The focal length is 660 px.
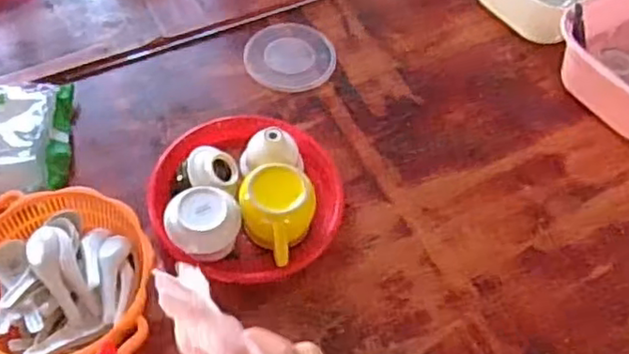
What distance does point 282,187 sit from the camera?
2.688ft

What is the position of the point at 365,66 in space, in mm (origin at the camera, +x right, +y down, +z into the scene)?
(76, -171, 1012)

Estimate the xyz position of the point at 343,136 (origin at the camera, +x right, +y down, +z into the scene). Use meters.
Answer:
(0.038, -0.059, 0.941)

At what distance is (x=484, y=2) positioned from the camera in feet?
3.601

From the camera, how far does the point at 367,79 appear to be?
997mm

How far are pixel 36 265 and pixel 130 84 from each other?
0.361 metres

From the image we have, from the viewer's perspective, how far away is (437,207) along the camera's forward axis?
90.1 centimetres

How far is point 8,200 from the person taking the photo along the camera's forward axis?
2.544 ft

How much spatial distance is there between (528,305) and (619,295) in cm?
10.0

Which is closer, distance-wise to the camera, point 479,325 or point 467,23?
point 479,325

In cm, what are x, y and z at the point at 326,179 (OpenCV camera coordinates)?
(1.3, 0.2, 89.6)

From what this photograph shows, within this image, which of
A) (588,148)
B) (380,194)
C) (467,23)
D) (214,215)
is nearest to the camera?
(214,215)

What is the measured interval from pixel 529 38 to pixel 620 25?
143 mm

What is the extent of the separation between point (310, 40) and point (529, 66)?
0.334 metres

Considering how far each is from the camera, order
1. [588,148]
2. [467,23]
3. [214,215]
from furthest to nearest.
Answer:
1. [467,23]
2. [588,148]
3. [214,215]

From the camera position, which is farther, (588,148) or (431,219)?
(588,148)

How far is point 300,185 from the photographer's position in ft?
2.689

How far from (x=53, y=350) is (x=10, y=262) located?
124 mm

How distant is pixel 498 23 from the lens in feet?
3.543

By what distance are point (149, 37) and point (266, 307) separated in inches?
19.81

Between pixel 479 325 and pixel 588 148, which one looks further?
pixel 588 148

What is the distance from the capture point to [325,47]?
1.041m

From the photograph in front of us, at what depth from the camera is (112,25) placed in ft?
3.443
